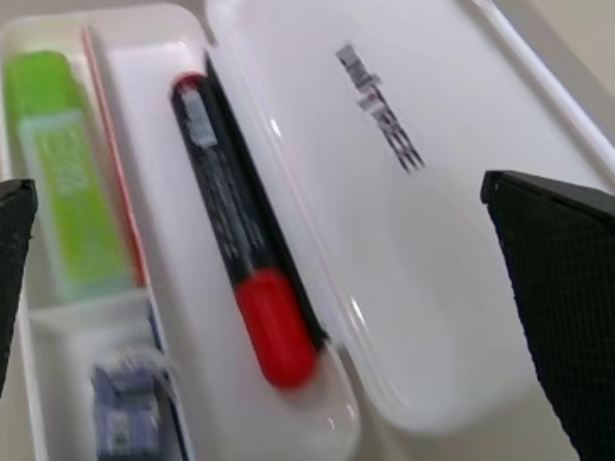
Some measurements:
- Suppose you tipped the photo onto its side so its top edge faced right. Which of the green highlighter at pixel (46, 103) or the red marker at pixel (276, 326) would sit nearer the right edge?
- the green highlighter
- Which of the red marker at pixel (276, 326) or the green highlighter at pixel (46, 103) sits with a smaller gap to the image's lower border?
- the red marker
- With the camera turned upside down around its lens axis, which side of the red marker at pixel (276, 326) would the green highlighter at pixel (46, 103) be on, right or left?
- right
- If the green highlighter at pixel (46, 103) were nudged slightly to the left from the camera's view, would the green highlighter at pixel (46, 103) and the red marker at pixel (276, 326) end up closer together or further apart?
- further apart
